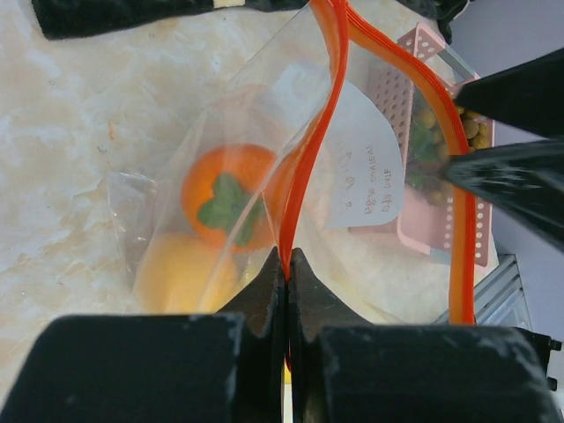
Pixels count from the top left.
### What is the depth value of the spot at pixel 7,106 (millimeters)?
254 millimetres.

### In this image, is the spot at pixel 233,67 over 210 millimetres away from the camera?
Yep.

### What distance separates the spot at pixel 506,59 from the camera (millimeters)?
617 millimetres.

